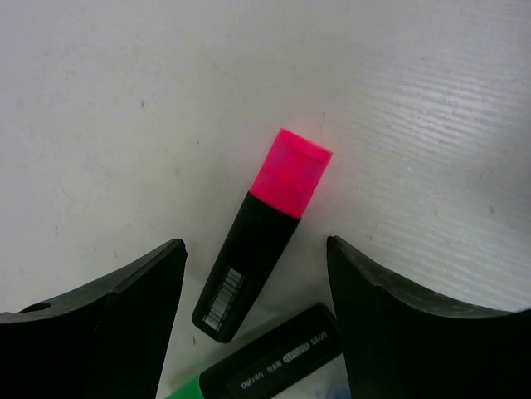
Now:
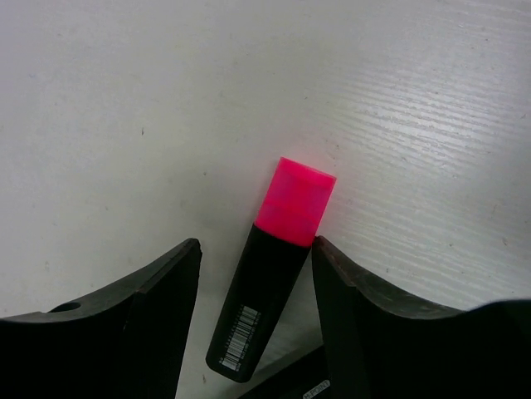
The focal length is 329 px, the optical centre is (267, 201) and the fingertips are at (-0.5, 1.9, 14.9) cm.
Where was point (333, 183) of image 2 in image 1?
[329, 157]
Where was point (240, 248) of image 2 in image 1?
[233, 213]
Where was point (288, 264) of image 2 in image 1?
[278, 233]
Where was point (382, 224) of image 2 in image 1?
[367, 192]
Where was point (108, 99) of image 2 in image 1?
[112, 73]
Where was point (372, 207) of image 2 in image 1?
[358, 175]
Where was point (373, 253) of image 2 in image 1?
[358, 222]
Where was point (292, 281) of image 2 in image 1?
[281, 249]
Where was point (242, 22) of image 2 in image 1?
out of view
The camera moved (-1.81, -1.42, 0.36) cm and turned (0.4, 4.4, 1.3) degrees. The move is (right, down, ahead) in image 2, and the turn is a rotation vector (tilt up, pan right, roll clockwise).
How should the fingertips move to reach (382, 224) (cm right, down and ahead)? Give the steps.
In image 1: (367, 192)
Lens distortion: small
Without the rotation = (367, 192) rotated by (-0.4, -4.4, -1.3) degrees = (340, 193)
Disparity in x = 340 - 382 = -42 px
Pixels from centre = 340 - 267 = 73 px
Depth = (focal length * move right - pixels from centre * move ahead) / disparity = (329 * (-1.81) - 73 * 0.36) / (-42) = (-595.49 - 26.28) / (-42) = -621.77 / (-42) = 14.8 cm
Right of the camera = (x - centre x) * depth / focal length = (382 - 267) * 14.8 / 329 = 5.2 cm
Down from the camera = (y - centre y) * depth / focal length = (224 - 201) * 14.8 / 329 = 1.0 cm
From the fingertips = (right, down, depth) - fingertips = (5.2, 1.0, 14.8) - (-0.5, 1.9, 14.9) = (5.7, -0.9, -0.1) cm
Would the fingertips close on that exact spot? no
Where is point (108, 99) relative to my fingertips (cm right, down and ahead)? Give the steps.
In image 1: (112, 73)
Lens distortion: small
Without the rotation = (112, 73) rotated by (-0.4, -4.4, -1.3) degrees = (77, 74)
Disparity in x = 77 - 108 = -31 px
Pixels from centre = 77 - 267 = -190 px
Depth = (focal length * move right - pixels from centre * move ahead) / disparity = (329 * (-1.81) - (-190) * 0.36) / (-31) = (-595.49 - (-68.4)) / (-31) = -527.09 / (-31) = 17.0 cm
Right of the camera ~ -8.3 cm
Down from the camera ~ -5.4 cm
From the fingertips = (right, down, depth) - fingertips = (-8.3, -5.4, 17.0) - (-0.5, 1.9, 14.9) = (-7.8, -7.3, 2.1) cm
Would the fingertips close on that exact spot? no
